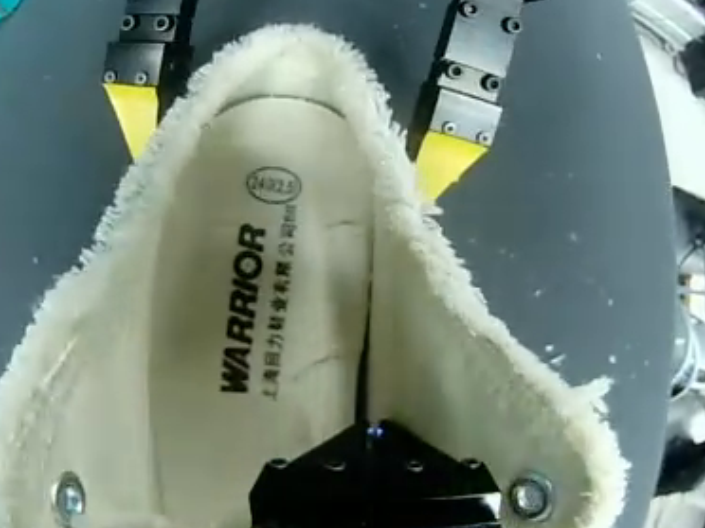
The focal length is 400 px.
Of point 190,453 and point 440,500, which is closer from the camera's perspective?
point 440,500

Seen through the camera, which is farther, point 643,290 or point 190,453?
point 643,290

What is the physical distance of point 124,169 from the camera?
0.434 feet

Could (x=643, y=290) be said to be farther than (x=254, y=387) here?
Yes

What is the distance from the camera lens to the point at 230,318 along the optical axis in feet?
0.371

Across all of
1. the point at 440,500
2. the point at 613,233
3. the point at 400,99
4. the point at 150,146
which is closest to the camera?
the point at 440,500

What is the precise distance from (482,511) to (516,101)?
17.8cm

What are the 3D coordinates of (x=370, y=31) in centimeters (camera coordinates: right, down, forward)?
(0.7, -10.6, 16.0)

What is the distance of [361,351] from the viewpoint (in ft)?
0.395

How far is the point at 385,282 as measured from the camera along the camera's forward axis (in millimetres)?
108

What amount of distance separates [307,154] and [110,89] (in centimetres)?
6.6

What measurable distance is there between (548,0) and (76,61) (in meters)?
0.266

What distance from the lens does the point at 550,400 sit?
0.225 ft

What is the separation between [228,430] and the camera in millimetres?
107

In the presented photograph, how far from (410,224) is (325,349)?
1.81 inches

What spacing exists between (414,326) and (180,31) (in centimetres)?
10.8

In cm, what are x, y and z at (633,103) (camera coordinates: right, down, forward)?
(18.3, -11.0, 20.1)

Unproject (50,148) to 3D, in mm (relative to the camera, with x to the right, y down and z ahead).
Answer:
(-125, -49, 125)

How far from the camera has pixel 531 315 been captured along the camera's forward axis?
162 mm

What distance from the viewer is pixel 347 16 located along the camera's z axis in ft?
0.521

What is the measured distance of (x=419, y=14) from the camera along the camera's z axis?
16.8cm

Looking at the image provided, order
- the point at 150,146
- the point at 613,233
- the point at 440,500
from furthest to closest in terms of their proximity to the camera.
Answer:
the point at 613,233, the point at 150,146, the point at 440,500

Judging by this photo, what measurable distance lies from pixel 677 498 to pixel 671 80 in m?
1.952
